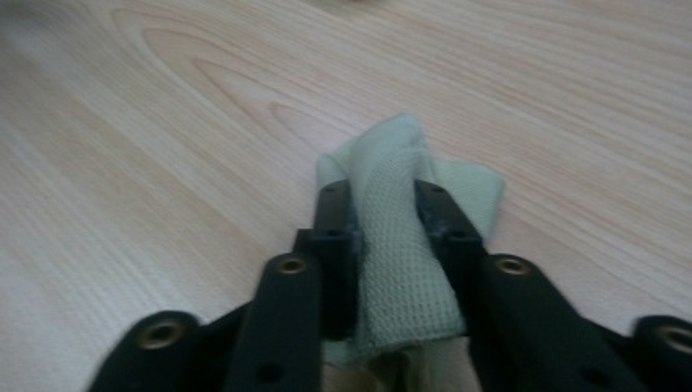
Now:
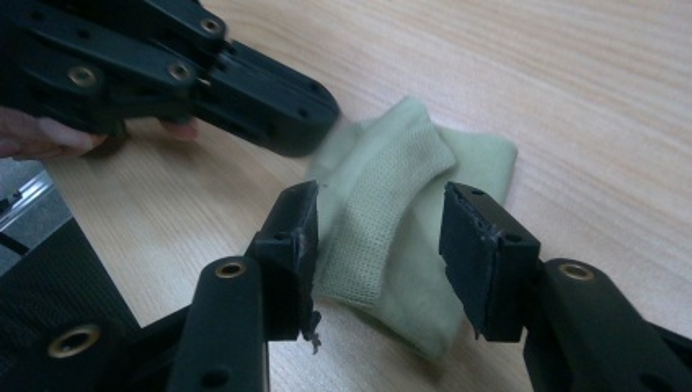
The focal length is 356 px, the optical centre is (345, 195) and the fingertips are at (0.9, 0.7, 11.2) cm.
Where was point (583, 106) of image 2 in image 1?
[565, 138]
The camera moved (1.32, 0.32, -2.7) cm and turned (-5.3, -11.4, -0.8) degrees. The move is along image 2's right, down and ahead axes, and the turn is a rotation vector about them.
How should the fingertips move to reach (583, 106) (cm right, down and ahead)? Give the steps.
Same point in image 1: (565, 138)
Lens distortion: small
Without the rotation = (565, 138) rotated by (5.3, 11.4, 0.8) degrees = (686, 95)
Disparity in x = 686 - 583 = 103 px
Pixels from centre = 686 - 345 = 341 px
Depth = (focal length * move right - pixels from centre * move ahead) / disparity = (356 * 1.32 - 341 * (-2.7)) / 103 = (469.92 - (-920.7)) / 103 = 1390.62 / 103 = 13.5 cm
Right of the camera = (x - centre x) * depth / focal length = (583 - 345) * 13.5 / 356 = 9.0 cm
Down from the camera = (y - centre y) * depth / focal length = (106 - 195) * 13.5 / 356 = -3.4 cm
Offset = (right, down, depth) - fingertips = (9.0, -3.4, 13.5) - (0.9, 0.7, 11.2) = (8.1, -4.1, 2.3) cm
Between the fingers? no
